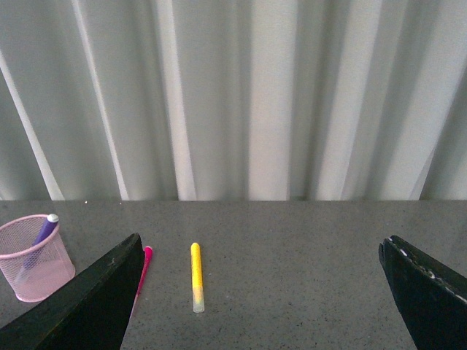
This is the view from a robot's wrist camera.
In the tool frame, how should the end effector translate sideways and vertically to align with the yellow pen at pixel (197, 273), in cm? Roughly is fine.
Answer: left by 7 centimeters / down by 29 centimeters
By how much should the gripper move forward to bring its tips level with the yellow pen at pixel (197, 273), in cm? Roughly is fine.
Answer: 24 centimeters
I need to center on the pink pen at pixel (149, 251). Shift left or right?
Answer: left
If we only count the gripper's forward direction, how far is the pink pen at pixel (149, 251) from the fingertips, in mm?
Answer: 294 millimeters
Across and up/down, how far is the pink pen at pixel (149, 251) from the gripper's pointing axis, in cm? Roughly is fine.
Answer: left by 15 centimeters / down by 29 centimeters
